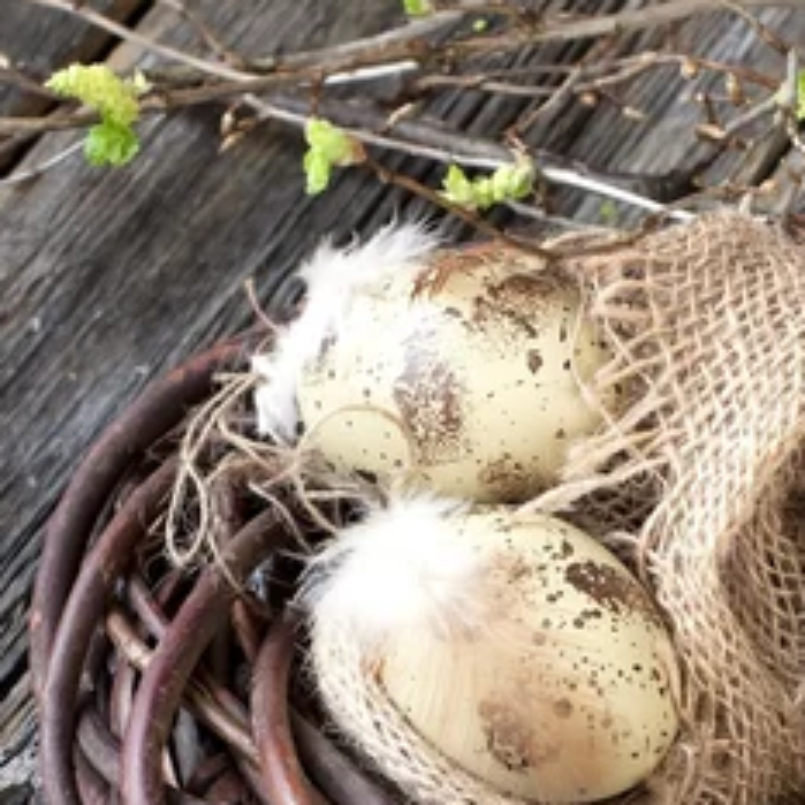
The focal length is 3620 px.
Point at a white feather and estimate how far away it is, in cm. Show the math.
Position in the image: (326, 316)
Edge pixels: (257, 412), (402, 222)
Size in the image = sqrt((402 - 257)^2 + (412 - 222)^2) = 239 px
True size: about 2.2 cm
Depth = focal length * true size / size in the image = 3620 * 2.2 / 239 = 33.3 cm
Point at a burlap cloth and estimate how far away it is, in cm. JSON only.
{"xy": [723, 519], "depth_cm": 32.9}
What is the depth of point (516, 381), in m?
0.333
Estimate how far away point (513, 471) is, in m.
0.337
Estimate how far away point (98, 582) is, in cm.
33.8
